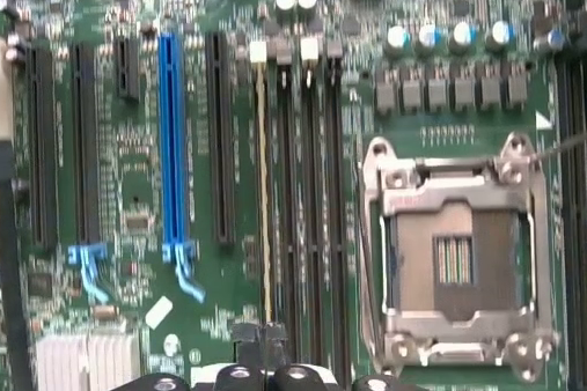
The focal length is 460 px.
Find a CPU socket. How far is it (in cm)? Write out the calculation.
Position in the image: (457, 227)
Edge pixels: (454, 158), (461, 363)
Apparent size = √((461 − 454)² + (363 − 158)²) = 205 px
Actual size ≈ 8.4 cm
Distance = focal length × actual size ÷ apparent size = 460 × 8.4 ÷ 205 = 18.8 cm
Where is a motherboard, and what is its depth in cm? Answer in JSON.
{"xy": [291, 128], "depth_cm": 19.6}
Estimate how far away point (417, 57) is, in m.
0.192
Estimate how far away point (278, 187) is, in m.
0.196
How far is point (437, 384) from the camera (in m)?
0.190
